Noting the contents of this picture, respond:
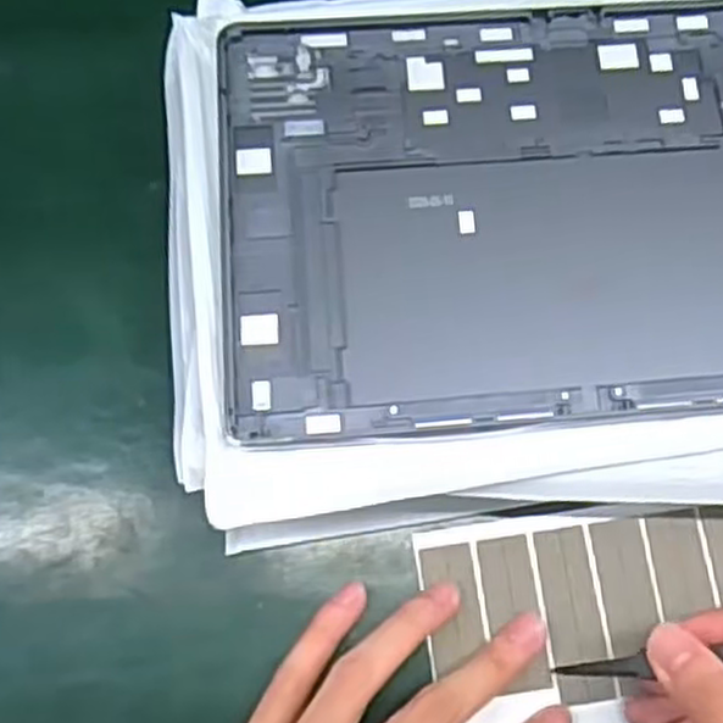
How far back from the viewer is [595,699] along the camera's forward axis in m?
0.335

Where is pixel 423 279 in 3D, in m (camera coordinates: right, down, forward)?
(0.023, -0.031, 0.342)

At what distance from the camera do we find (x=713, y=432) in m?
0.329

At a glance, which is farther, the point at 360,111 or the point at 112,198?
the point at 112,198

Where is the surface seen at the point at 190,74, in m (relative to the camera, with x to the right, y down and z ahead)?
(-0.065, -0.110, 0.358)

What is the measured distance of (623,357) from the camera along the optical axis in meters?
0.329

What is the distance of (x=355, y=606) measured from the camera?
0.343 m

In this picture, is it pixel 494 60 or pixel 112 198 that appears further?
pixel 112 198

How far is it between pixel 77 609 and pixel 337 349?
0.449ft

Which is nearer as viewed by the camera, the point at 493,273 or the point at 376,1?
the point at 493,273

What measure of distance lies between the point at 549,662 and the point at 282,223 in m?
0.190

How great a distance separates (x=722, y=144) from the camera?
34.8 centimetres

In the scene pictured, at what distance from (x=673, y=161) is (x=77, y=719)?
302 millimetres

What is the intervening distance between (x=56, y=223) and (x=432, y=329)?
0.168 meters

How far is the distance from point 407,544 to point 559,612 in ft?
0.203

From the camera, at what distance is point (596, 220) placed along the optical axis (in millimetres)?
344

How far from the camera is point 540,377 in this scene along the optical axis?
0.329m

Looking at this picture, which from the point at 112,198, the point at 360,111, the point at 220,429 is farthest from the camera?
the point at 112,198

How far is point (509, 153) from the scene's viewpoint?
1.152ft

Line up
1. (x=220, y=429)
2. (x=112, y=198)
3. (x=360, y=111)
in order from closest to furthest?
1. (x=220, y=429)
2. (x=360, y=111)
3. (x=112, y=198)

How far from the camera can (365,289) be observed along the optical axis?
1.116 feet

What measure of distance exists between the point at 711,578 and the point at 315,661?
0.494 feet

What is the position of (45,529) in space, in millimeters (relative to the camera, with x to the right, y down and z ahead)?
(-118, 63, 362)
